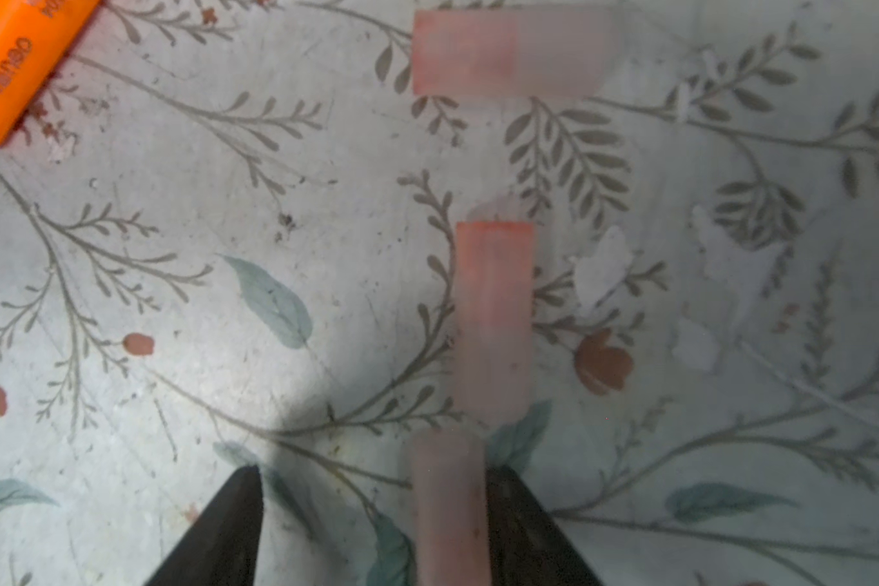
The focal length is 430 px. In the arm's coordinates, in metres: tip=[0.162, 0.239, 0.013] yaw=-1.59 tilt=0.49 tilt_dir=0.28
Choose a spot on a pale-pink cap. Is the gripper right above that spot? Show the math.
Pale-pink cap: at (448, 530)
Where the gripper would land: (373, 481)
Error right in the image ≈ 0.017 m
Error up in the image ≈ -0.009 m
Image right, in the arm's axes = (cos(yaw), sin(yaw)) = (cos(-1.59), sin(-1.59)) = (-0.019, -1.000)
Image up, in the arm's axes = (-sin(yaw), cos(yaw)) = (1.000, -0.019)
Move = error right · image right + error up · image up = 0.017 · (-0.019, -1.000) + (-0.009) · (1.000, -0.019) = (-0.009, -0.017) m
Goal = tip + move = (0.162, 0.239) + (-0.009, -0.017) = (0.153, 0.222) m
Distance to move = √((-0.009)² + (-0.017)²) = 0.019 m
Lined up (within 0.02 m)? 0.019 < 0.02, so yes
